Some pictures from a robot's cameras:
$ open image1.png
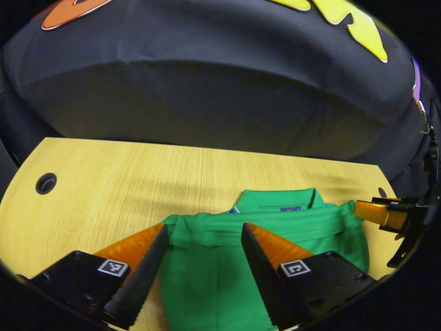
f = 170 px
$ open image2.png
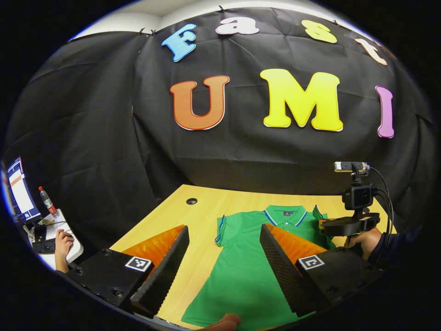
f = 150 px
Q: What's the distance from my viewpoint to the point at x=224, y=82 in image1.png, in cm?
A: It's roughly 19.9 centimetres from the lens.
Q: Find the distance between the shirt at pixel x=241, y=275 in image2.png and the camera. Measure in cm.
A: Its depth is about 26.7 centimetres.
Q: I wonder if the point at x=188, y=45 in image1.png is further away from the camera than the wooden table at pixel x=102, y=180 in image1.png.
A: Nope
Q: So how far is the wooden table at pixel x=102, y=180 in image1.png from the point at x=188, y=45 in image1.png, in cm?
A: Around 25.4 centimetres.
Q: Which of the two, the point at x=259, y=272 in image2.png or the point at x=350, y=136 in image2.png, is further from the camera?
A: The point at x=350, y=136 in image2.png is the farther one.
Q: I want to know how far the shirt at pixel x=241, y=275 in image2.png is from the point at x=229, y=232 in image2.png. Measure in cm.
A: ~18.2 centimetres
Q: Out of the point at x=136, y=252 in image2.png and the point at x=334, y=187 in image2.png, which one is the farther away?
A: The point at x=334, y=187 in image2.png sits farther back.
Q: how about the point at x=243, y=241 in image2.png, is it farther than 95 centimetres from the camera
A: Nope
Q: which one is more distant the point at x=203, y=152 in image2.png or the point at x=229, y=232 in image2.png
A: The point at x=203, y=152 in image2.png, I'd say.
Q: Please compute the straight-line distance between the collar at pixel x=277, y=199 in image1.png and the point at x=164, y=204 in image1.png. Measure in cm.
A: Close to 16.7 centimetres.
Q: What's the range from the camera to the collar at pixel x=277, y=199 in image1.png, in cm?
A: 23.9 centimetres, roughly.
